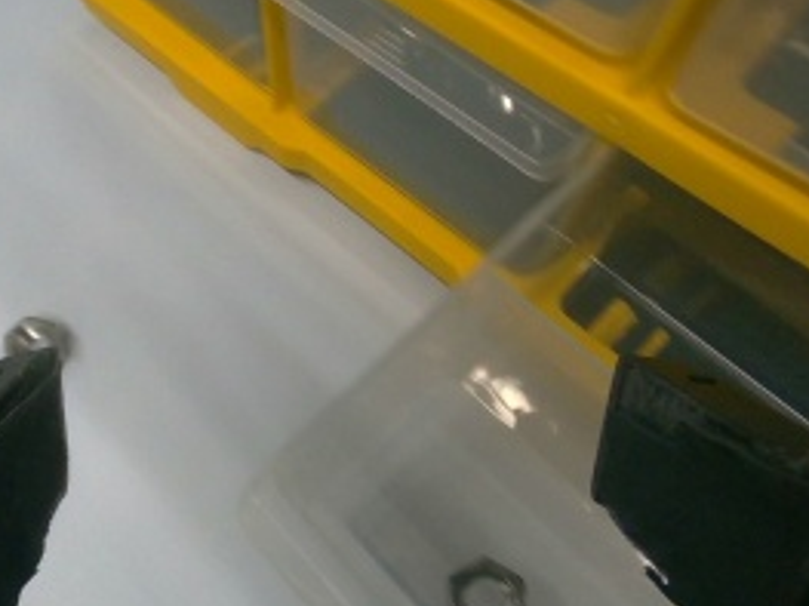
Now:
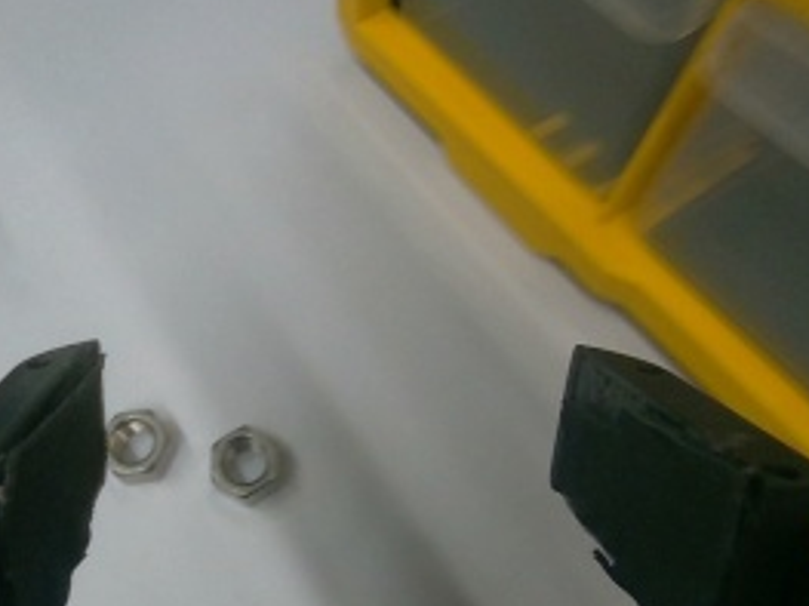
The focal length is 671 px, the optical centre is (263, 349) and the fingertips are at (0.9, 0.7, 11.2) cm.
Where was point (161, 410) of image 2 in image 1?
out of view
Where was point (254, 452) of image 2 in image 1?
[36, 333]
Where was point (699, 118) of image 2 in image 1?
[288, 16]
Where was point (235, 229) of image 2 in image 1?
[15, 174]
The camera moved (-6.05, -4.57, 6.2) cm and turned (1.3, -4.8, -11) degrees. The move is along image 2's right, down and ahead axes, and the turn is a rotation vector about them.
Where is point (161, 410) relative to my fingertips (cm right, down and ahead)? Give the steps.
Match in image 1: out of view, so can't triangulate
Depth by eye ≈ 22.5 cm
Right of the camera = (x − centre x) × depth / focal length = (161 − 263) × 22.5 / 671 = -3.4 cm
Down from the camera = (y − centre y) × depth / focal length = (410 − 349) × 22.5 / 671 = 2.0 cm
Offset = (right, down, depth) − fingertips = (-3.4, 2.0, 22.5) − (0.9, 0.7, 11.2) = (-4.3, 1.3, 11.3) cm
Would the fingertips close on that exact spot? no
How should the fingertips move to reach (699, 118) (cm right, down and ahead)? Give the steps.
Match in image 1: (288, 16)
Lens distortion: small
Corrected for the turn = (288, 16) rotated by (-1.3, 4.8, 11) degrees = (406, 48)
Parallax in x = 406 − 699 = -293 px
Pixels from centre = 406 − 263 = 143 px
Depth = (focal length × move right − pixels from centre × move ahead) / parallax = (671 × (-6.05) − 143 × 6.2) / (-293) = (-4059.55 − 886.6) / (-293) = -4946.15 / (-293) = 16.9 cm
Right of the camera = (x − centre x) × depth / focal length = (699 − 263) × 16.9 / 671 = 11.0 cm
Down from the camera = (y − centre y) × depth / focal length = (118 − 349) × 16.9 / 671 = -5.8 cm
Offset = (right, down, depth) − fingertips = (11.0, -5.8, 16.9) − (0.9, 0.7, 11.2) = (10.1, -6.5, 5.7) cm
Would the fingertips close on that exact spot? no
